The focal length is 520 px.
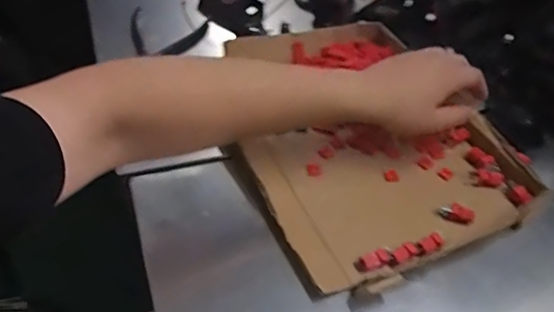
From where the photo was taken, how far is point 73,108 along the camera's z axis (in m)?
0.373

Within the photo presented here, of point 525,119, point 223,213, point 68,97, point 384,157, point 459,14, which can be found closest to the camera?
point 68,97

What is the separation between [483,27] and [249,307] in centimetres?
49.0

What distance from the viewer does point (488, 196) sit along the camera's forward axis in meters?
0.543

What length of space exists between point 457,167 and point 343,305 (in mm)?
214

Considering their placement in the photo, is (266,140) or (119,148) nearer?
(119,148)

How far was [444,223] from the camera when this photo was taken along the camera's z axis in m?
0.516

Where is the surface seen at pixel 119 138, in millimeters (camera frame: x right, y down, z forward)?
(-121, -13, 391)

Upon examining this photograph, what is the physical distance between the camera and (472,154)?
1.879 ft

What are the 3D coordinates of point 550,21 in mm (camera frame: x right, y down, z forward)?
(347, -171, 691)

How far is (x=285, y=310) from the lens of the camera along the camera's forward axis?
445mm

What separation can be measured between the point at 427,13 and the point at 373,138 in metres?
0.224

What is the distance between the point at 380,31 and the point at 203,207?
0.360 m

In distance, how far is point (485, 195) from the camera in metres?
0.544

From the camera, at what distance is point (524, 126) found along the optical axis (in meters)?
0.625

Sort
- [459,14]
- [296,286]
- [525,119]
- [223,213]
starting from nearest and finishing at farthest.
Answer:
[296,286]
[223,213]
[525,119]
[459,14]

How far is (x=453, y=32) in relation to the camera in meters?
0.702

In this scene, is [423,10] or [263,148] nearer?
[263,148]

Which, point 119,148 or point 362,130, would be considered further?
point 362,130

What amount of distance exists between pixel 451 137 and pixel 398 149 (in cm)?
5.9

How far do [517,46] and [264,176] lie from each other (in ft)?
1.284

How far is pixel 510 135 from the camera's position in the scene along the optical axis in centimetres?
62.8

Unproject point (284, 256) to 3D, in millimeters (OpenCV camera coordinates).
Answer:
(7, 93, 474)
